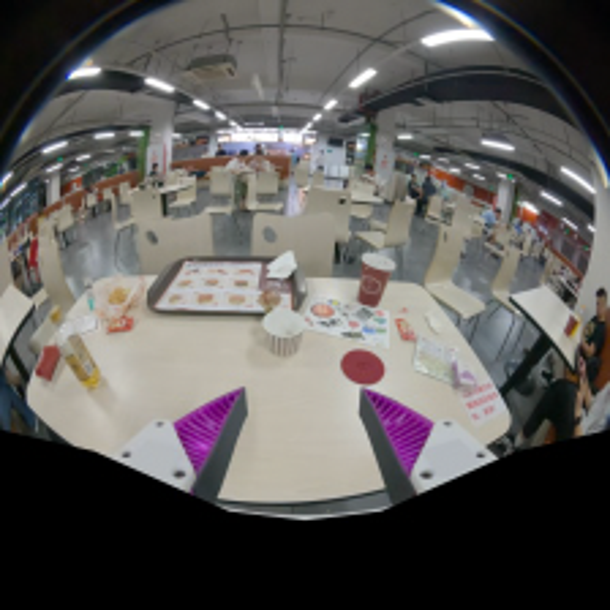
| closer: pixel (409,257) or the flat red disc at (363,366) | The flat red disc at (363,366). |
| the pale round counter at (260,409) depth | 13.9 inches. |
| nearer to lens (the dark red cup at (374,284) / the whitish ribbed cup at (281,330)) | The whitish ribbed cup. |
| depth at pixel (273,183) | 145.9 inches. |
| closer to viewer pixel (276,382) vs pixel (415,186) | Pixel (276,382). |
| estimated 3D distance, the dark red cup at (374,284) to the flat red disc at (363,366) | 8.7 inches. |
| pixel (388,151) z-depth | 216.2 inches. |
